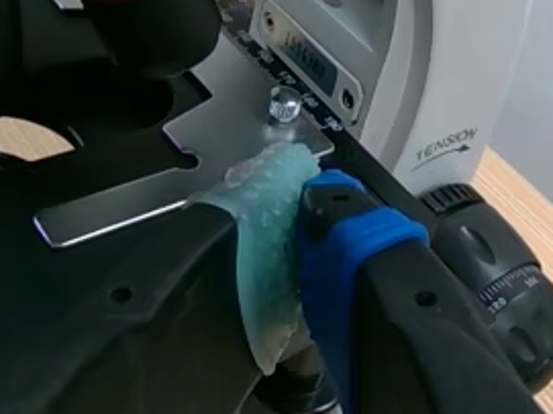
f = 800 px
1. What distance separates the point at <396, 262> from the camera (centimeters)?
It's 10.0 centimeters away.
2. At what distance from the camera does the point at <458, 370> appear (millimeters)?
About 78 millimeters from the camera.
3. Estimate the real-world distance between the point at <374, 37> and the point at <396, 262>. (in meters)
Roughly 0.113 meters.
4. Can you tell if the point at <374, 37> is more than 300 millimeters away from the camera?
no
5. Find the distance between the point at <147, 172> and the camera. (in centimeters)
About 17.5 centimeters from the camera.
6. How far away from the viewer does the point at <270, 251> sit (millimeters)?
Maybe 121 millimeters.
